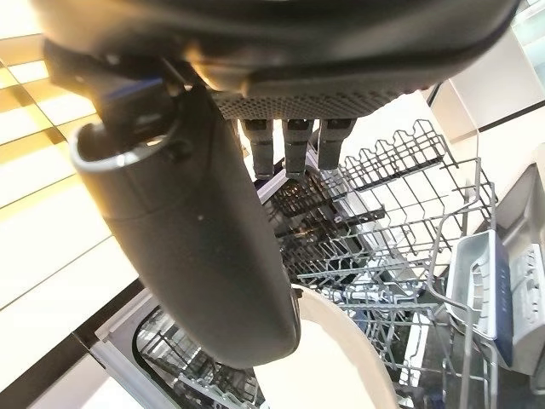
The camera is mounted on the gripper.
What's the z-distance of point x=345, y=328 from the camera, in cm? approx. 24.6 cm
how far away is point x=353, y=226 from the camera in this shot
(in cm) approx. 56.0 cm
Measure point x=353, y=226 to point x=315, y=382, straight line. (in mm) approx. 341 mm
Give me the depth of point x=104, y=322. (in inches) approx. 12.6 in
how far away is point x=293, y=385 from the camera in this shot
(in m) approx. 0.312 m
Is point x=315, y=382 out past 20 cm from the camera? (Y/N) Y
